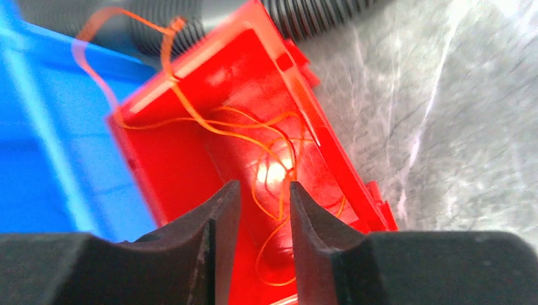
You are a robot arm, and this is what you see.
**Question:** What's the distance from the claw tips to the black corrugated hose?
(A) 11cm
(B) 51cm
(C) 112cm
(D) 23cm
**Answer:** (A)

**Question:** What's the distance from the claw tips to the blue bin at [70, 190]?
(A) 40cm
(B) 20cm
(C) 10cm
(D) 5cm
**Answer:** (C)

